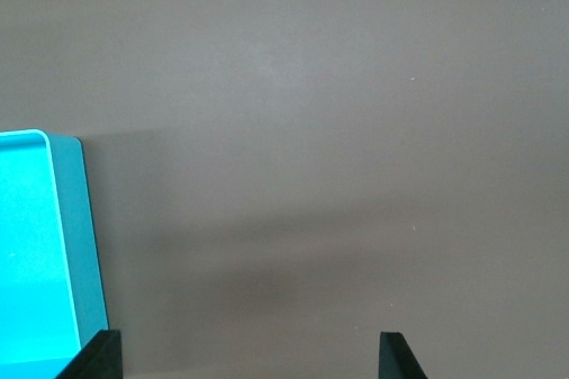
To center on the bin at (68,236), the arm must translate left.
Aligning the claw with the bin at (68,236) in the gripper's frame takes 21.5 centimetres to the left and 2.9 centimetres down.
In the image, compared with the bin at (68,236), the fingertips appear lower.
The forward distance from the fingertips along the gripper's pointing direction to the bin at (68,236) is 29.3 centimetres.
